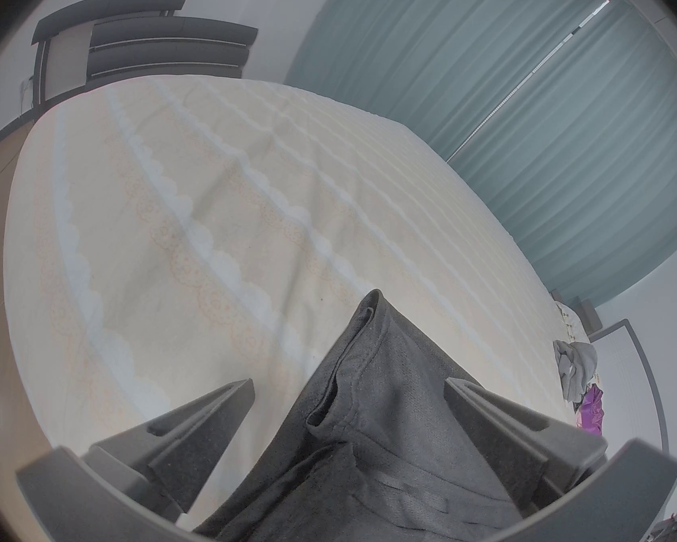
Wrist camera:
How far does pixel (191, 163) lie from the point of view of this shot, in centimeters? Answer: 14.5 centimeters
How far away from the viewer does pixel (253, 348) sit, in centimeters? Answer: 10.3 centimeters
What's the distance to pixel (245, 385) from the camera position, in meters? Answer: 0.082 meters
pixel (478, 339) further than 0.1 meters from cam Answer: Yes
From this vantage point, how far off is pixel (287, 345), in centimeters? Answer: 11.3 centimeters
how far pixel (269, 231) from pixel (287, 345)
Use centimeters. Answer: 8.5 centimeters
